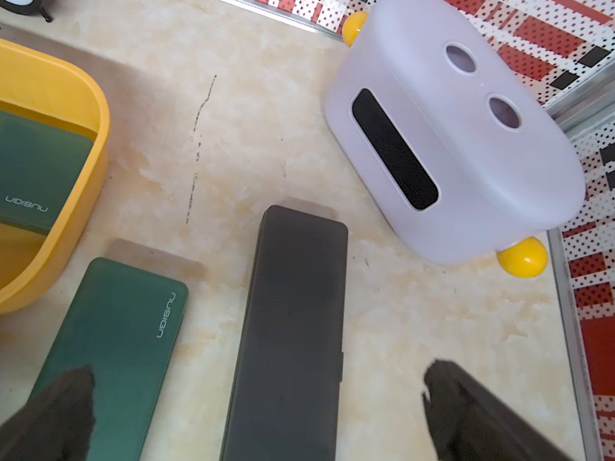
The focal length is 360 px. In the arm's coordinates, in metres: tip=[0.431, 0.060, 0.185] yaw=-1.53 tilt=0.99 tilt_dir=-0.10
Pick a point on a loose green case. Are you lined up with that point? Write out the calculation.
Loose green case: pixel (118, 362)
Where the gripper would land if it went straight down: (205, 402)
Error right in the picture ≈ -0.056 m
Error up in the picture ≈ 0.019 m
Picture right, in the arm's axes = (cos(yaw), sin(yaw)) = (cos(-1.53), sin(-1.53)) = (0.041, -0.999)
Picture up, in the arm's axes = (-sin(yaw), cos(yaw)) = (0.999, 0.041)
Move = error right × picture right + error up × picture up = -0.056 × (0.041, -0.999) + 0.019 × (0.999, 0.041) = (0.017, 0.057) m
New position = tip + move = (0.431, 0.060) + (0.017, 0.057) = (0.448, 0.117) m
Distance to move = √(0.017² + 0.057²) = 0.059 m
Lined up (within 0.02 m)? 0.059 ≥ 0.02, so no
